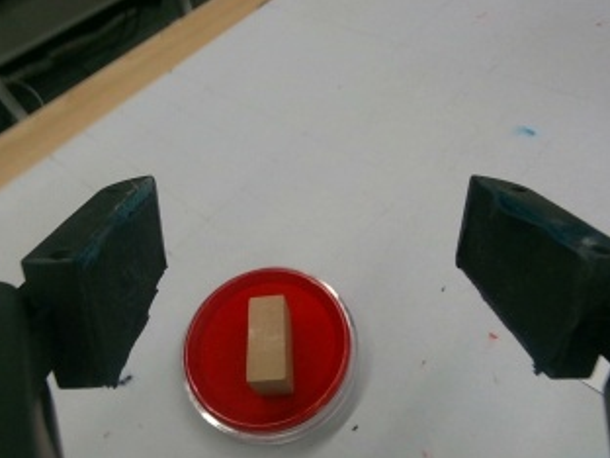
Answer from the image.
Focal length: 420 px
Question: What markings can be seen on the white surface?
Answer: Small blue, red and dark specks

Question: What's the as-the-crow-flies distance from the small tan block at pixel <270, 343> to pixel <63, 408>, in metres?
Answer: roughly 0.114 metres

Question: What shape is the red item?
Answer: Round, like a disc

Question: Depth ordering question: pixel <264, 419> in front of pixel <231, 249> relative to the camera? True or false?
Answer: true

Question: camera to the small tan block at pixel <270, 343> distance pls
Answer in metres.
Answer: roughly 0.162 metres

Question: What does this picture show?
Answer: Between two dark gripper fingers, a tan wooden block sits on a round red dish with a clear rim, on a white tabletop.

